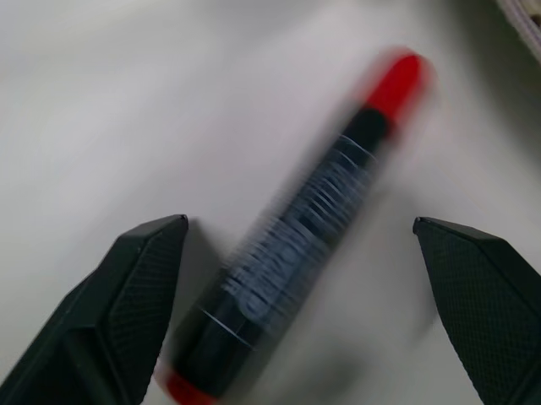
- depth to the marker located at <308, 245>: 3.7 in
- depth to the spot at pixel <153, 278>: 2.9 in
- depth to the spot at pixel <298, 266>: 3.6 in
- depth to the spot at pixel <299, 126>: 4.8 in
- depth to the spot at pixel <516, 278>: 2.5 in
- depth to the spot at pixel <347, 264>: 4.0 in
